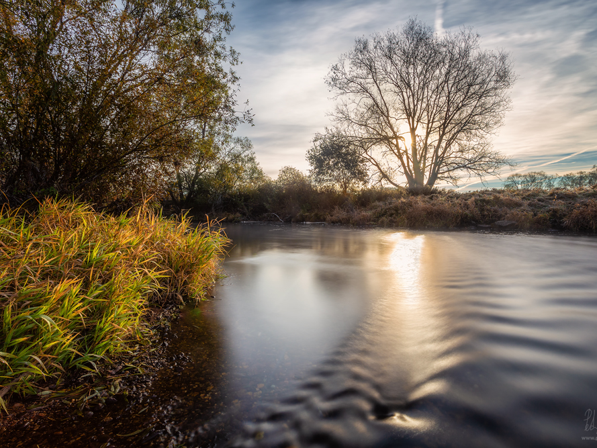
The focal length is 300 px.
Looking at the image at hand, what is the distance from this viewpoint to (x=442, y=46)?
2035 centimetres

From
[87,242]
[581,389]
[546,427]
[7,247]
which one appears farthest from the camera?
[87,242]

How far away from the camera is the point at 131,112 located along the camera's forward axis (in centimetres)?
655

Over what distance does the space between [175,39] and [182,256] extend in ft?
20.6

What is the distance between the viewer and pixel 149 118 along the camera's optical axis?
691 cm

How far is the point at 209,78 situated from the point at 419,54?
60.1 ft

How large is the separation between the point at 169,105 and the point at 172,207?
1771 cm

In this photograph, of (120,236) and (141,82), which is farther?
(141,82)

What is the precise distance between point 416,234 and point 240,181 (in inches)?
631

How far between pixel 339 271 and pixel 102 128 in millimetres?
5916

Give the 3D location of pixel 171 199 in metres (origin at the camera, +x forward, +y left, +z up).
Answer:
(24.11, 10.16, 1.94)

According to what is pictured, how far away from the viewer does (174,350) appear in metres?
2.96

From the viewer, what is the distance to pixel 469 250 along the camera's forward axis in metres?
8.67

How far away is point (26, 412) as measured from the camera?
1.94 m

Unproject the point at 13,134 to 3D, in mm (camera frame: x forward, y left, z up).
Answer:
(5538, 5211, 1635)

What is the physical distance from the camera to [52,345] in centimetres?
227

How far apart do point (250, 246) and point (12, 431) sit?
9246mm

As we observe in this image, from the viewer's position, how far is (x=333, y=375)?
8.25 ft

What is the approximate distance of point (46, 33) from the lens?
535 cm

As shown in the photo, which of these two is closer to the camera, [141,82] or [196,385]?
[196,385]

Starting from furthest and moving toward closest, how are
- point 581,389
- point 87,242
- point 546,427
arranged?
1. point 87,242
2. point 581,389
3. point 546,427

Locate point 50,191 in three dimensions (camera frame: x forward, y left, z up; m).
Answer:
(5.96, 4.88, 0.65)

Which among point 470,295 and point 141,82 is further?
point 141,82
